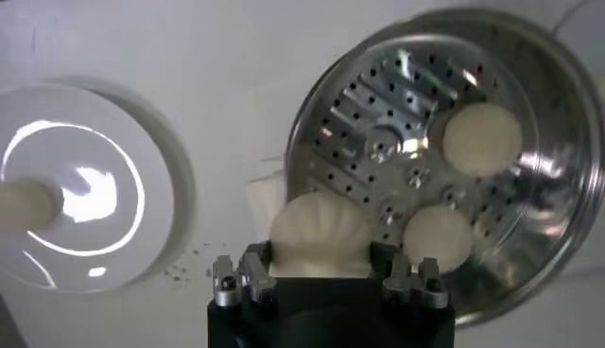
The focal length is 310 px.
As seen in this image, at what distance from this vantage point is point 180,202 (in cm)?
49.2

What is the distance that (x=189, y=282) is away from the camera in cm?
52.5

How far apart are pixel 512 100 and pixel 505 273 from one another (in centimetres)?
18.7

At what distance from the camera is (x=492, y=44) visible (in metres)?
0.30

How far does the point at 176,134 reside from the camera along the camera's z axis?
0.47 meters

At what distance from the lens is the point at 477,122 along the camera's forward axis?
0.31 metres

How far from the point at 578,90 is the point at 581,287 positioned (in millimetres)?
474

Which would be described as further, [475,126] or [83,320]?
[83,320]

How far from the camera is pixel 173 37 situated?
0.43 meters

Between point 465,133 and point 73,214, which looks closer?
point 465,133

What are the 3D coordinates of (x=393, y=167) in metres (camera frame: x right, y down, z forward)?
(0.098, -0.008, 0.346)

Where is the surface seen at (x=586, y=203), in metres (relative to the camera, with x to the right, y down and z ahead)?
(0.267, 0.027, 0.292)

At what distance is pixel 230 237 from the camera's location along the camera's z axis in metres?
0.51

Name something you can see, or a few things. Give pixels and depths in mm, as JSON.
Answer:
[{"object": "perforated floor", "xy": [378, 113], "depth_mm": 332}]

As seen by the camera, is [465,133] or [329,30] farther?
[329,30]

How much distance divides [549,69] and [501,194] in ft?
0.47

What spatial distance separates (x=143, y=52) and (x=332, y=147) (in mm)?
313

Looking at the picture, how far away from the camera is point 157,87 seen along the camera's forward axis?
1.470ft
